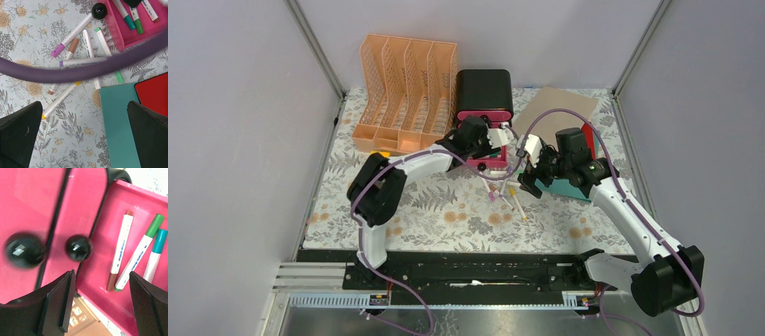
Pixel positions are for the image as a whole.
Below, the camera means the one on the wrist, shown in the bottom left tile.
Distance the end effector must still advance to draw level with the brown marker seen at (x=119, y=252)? 60 mm
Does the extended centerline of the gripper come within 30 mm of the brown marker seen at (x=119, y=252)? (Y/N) N
